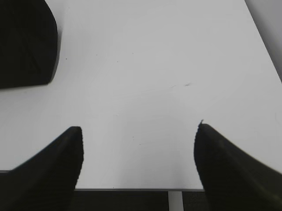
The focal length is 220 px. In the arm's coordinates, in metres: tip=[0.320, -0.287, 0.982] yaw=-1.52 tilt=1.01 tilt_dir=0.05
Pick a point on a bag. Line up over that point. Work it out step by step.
Bag: at (26, 41)
Spot straight below the gripper: (138, 200)
Error right in the image ≈ -0.164 m
Error up in the image ≈ 0.206 m
Image right, in the arm's axes = (cos(yaw), sin(yaw)) = (cos(-1.52), sin(-1.52)) = (0.051, -0.999)
Image up, in the arm's axes = (-sin(yaw), cos(yaw)) = (0.999, 0.051)
Move = error right × image right + error up × image up = -0.164 × (0.051, -0.999) + 0.206 × (0.999, 0.051) = (0.197, 0.174) m
New position = tip + move = (0.320, -0.287) + (0.197, 0.174) = (0.517, -0.113) m
Length of the move = √(0.197² + 0.174²) = 0.263 m
Lined up already (within 0.02 m)? 0.263 ≥ 0.02, so no
